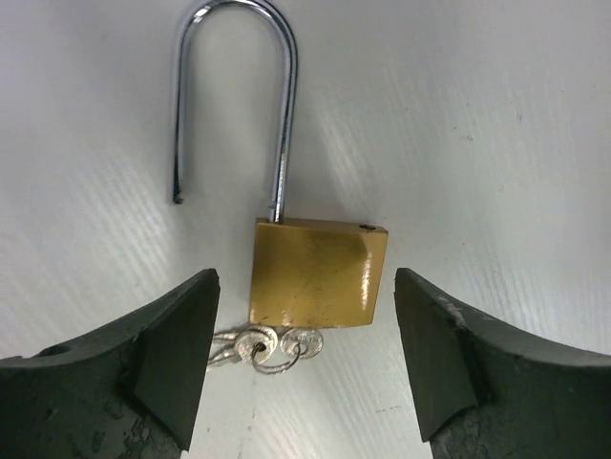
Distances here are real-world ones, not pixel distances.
How far is pixel [438, 24] to pixel [119, 141]?
13.2 centimeters.
How far is pixel [531, 330] to pixel [45, 300]?
24.0 centimeters.
How far is pixel [527, 180] to pixel [24, 149]?
21.1 centimeters.
Judging by depth only, is pixel [531, 330] nearer to the viewer than pixel [438, 24]?
No.
how far away is pixel [119, 141] from the camera in this shot
13.8 centimeters.
Say which is nearer to the lens: pixel [527, 180] or pixel [45, 300].
Pixel [45, 300].
Estimate how far from the lens pixel [511, 104] is.
16.3 centimeters.
does pixel [24, 149] exceed 30 centimeters in distance from the camera
No.
